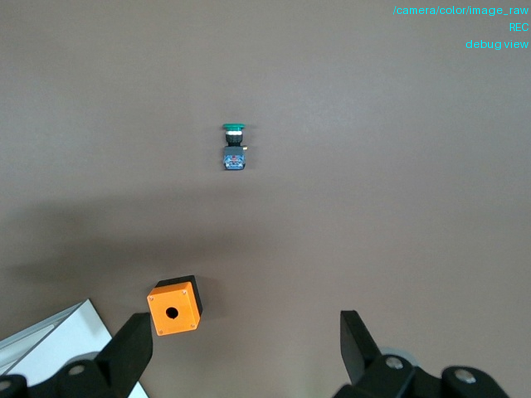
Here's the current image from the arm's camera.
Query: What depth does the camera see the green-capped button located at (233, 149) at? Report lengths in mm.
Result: Around 550 mm
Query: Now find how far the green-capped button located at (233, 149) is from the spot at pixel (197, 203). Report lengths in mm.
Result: Around 125 mm
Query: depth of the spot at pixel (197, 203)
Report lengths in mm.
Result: Around 590 mm
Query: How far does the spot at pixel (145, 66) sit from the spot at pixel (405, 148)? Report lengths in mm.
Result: Around 477 mm
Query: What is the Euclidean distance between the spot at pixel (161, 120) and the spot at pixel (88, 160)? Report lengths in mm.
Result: Around 153 mm
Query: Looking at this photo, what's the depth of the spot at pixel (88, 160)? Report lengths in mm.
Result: Around 576 mm
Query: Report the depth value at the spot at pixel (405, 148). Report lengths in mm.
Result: Around 573 mm
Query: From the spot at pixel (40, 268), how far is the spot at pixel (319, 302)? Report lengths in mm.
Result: Around 543 mm
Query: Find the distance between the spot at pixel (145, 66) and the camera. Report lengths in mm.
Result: Around 548 mm
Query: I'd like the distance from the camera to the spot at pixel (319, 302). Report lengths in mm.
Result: Around 625 mm
